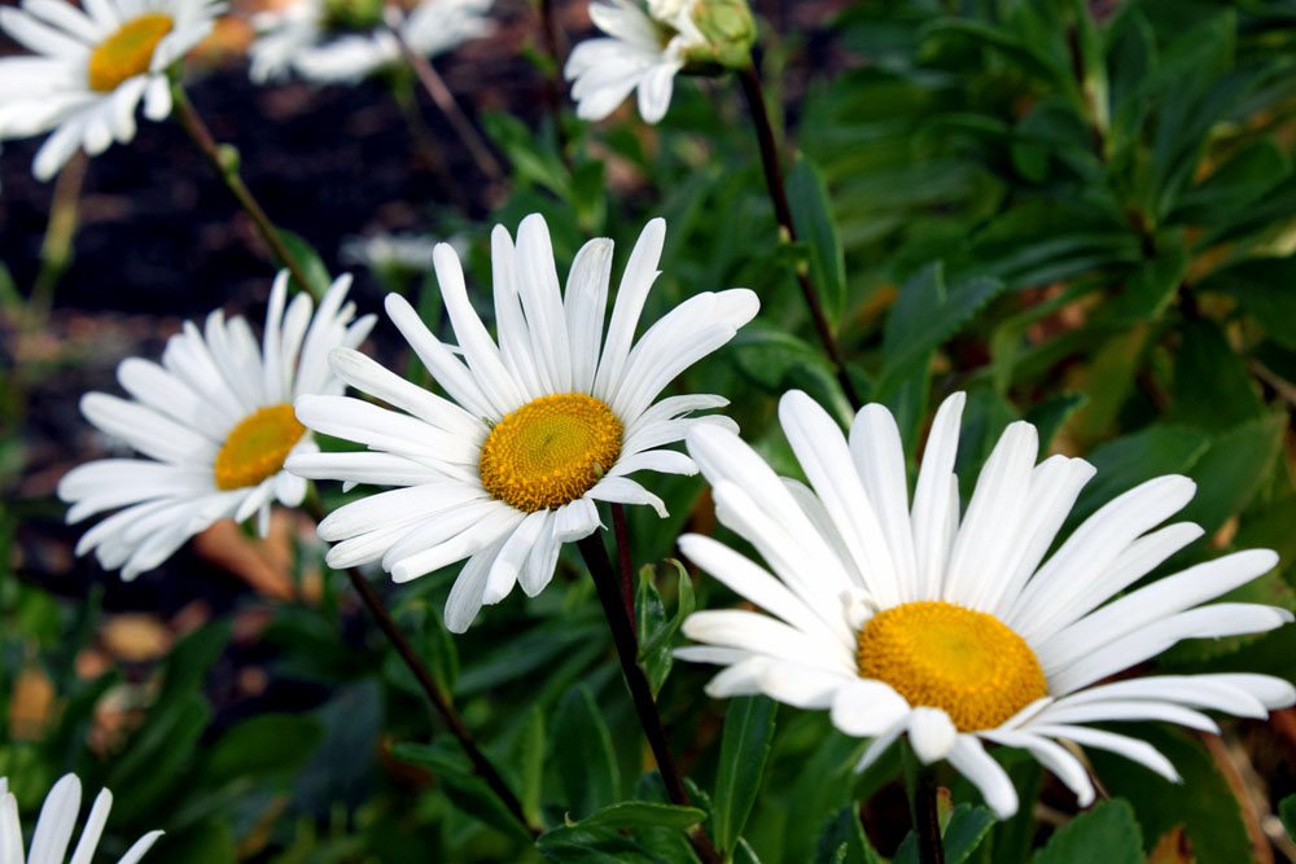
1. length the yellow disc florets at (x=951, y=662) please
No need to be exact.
about 20 millimeters
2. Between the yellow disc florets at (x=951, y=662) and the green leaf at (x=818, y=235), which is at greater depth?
the green leaf
